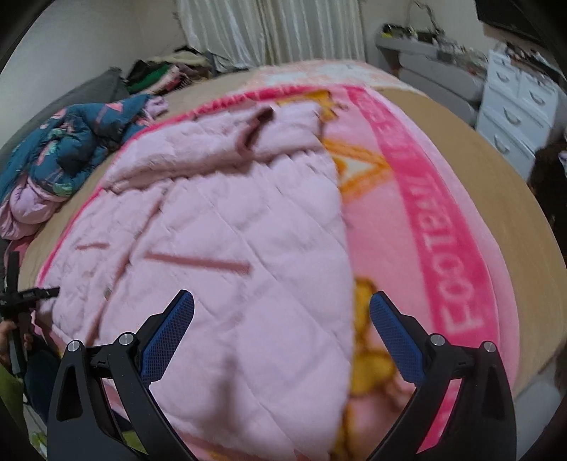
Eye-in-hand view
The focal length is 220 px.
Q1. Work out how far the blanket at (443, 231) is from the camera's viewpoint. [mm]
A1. 211 mm.

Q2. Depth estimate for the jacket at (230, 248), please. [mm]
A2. 217 mm.

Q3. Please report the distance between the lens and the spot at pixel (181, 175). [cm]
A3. 34.6 cm.

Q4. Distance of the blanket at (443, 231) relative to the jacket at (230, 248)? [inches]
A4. 9.8 in.

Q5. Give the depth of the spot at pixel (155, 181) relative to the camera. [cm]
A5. 35.7 cm.

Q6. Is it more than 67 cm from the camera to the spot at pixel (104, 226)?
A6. Nope.

